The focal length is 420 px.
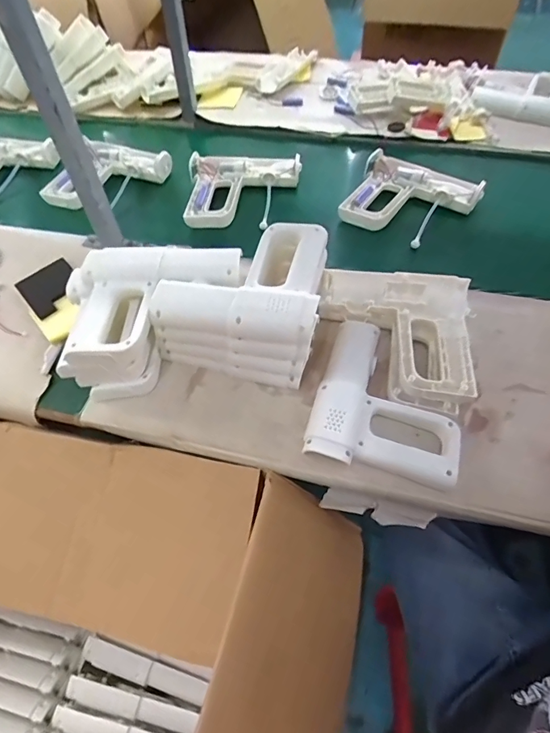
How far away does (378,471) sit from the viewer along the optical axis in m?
0.508

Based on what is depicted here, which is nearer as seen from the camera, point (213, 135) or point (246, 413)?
point (246, 413)

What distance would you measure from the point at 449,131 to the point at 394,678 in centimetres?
121.5

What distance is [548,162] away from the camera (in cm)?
82.3

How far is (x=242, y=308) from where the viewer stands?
0.502 meters

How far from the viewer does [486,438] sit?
52.4 cm

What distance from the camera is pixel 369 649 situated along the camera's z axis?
1007 mm

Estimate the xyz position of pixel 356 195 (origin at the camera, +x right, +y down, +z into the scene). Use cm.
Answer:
(15.0, -31.6, 76.8)

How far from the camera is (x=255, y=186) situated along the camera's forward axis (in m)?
0.830

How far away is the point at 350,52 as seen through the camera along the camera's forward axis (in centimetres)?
189.4

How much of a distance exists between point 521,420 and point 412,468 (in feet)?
0.548

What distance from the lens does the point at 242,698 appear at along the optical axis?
45.6 centimetres

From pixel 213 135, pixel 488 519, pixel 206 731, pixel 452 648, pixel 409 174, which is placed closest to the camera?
pixel 206 731

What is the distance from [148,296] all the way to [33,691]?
0.559 meters

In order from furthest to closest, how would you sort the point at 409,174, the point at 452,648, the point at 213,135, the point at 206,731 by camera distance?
1. the point at 213,135
2. the point at 409,174
3. the point at 452,648
4. the point at 206,731

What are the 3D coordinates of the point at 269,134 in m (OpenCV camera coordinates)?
(-0.012, -0.524, 0.942)

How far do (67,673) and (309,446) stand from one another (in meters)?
0.510

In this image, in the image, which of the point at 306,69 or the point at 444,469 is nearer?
the point at 444,469

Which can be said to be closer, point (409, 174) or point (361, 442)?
point (361, 442)

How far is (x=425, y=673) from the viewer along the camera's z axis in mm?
577

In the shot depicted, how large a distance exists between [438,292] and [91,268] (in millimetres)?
481

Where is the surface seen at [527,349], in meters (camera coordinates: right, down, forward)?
(0.364, -0.024, 0.600)

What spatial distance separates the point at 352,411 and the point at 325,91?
0.854m
